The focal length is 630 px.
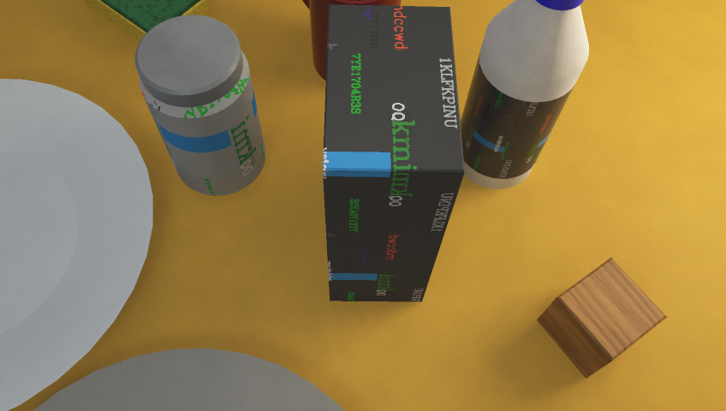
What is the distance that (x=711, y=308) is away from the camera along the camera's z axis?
1.391 ft

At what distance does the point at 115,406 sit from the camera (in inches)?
14.67

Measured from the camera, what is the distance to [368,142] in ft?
0.909

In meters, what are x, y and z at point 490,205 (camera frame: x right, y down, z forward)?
(0.092, 0.000, 0.456)

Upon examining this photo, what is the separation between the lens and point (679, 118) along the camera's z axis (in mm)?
498

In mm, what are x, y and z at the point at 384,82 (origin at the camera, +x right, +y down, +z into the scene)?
(10, -57, 293)

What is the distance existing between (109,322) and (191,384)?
0.064 m

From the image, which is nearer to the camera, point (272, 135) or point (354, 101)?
point (354, 101)

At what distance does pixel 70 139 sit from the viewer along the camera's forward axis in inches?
18.07

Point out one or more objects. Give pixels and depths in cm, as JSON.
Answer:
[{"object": "box", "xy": [389, 148], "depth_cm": 27.6}, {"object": "cube", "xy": [600, 318], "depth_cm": 37.0}, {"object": "jar", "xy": [202, 103], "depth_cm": 35.9}]

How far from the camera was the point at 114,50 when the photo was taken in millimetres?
513

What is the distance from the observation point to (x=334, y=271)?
37.3 cm

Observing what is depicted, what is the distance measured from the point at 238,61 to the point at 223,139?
0.053 m

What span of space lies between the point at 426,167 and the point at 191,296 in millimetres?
217

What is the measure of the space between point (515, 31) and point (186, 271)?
0.849ft

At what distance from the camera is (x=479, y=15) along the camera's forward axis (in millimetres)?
543

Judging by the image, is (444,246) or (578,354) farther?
(444,246)

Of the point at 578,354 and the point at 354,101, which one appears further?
the point at 578,354
